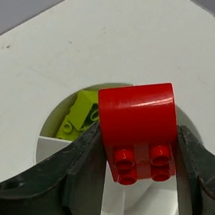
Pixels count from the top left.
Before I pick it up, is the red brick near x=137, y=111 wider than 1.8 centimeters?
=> Yes
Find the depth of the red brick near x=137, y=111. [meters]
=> 0.125
